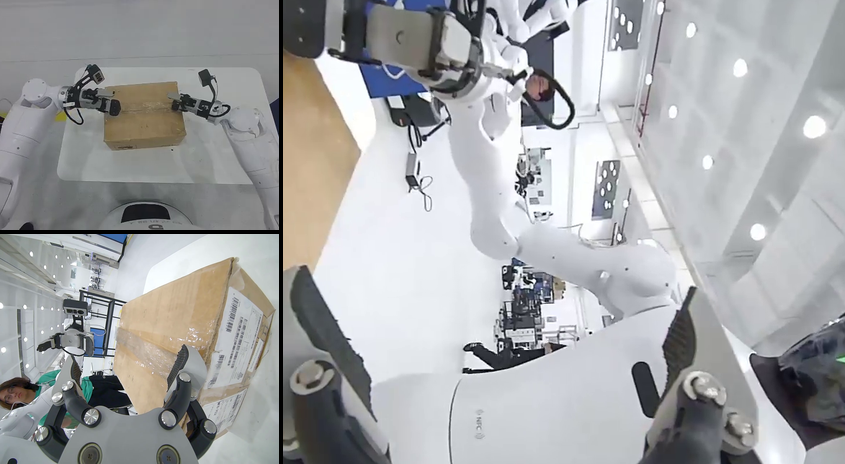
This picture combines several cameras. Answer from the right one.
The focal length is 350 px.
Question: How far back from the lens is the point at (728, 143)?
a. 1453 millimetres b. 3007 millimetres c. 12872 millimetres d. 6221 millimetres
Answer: d

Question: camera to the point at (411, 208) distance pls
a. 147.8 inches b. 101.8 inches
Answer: b

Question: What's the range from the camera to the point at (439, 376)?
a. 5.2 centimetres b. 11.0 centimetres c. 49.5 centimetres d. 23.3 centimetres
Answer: c

